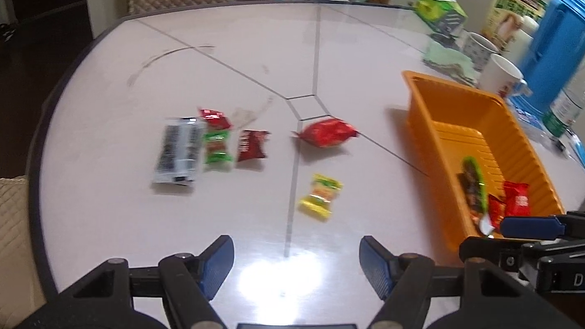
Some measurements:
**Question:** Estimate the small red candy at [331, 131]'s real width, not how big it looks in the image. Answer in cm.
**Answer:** 3.1

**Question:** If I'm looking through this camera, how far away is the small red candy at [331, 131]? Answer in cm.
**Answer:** 35.6

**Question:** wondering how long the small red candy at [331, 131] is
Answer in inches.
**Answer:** 2.4

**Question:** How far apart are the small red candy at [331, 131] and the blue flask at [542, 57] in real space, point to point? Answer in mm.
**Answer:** 558

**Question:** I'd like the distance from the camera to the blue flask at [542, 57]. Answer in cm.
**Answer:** 48.7

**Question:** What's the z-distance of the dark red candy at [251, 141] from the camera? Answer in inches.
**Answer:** 13.5

